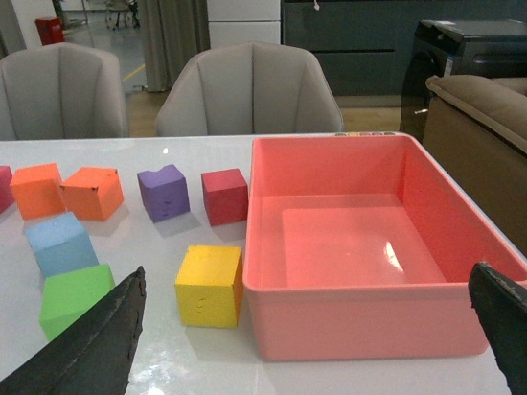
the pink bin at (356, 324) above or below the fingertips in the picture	below
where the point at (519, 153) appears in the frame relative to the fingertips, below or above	above
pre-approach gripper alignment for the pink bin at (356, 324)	right 7.6 centimeters; down 20.0 centimeters
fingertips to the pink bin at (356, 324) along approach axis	15.6 centimeters
